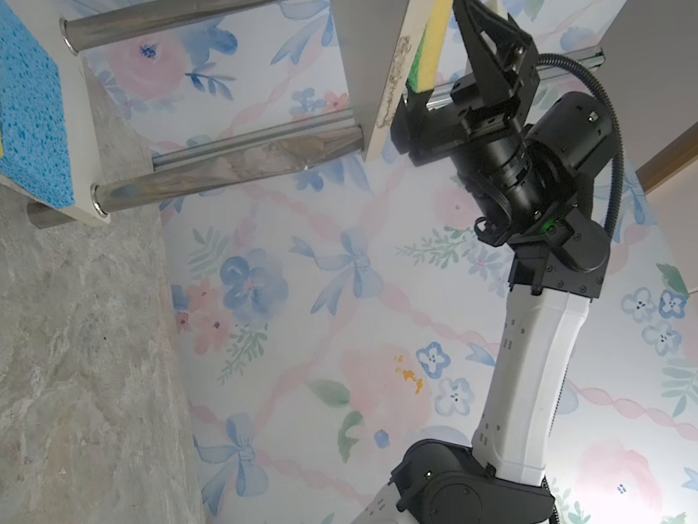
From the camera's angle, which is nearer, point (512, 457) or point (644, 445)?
point (512, 457)

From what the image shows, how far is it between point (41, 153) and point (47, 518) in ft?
0.894

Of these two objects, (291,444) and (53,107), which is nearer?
(53,107)

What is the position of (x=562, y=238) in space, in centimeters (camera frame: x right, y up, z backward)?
(19.1, 1.6, -42.3)

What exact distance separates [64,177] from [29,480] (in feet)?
0.749

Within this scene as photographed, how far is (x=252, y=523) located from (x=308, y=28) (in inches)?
31.69

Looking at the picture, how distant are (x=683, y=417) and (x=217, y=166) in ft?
2.881

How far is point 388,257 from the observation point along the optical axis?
896 millimetres

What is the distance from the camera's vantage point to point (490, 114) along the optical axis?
14.91 inches

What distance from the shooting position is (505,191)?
419 millimetres

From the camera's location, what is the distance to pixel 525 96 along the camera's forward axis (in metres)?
0.374

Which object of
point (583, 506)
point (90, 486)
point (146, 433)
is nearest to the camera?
point (90, 486)

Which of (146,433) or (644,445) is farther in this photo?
(644,445)

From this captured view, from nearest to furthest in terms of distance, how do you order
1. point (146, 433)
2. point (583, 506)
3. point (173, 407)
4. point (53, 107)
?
point (53, 107), point (146, 433), point (173, 407), point (583, 506)

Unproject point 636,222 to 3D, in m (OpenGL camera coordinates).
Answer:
(0.552, 0.063, -0.921)

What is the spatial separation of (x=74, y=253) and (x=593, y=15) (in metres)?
0.988

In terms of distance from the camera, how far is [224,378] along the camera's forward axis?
813mm

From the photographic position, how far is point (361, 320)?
33.63 inches

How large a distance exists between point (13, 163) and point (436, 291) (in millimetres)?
721

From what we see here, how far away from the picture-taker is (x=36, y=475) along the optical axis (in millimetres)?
322

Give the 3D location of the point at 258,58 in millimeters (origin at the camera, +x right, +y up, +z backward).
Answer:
(-159, 320, -778)

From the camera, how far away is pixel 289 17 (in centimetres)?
72.5

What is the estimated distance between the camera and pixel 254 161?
44.2 cm
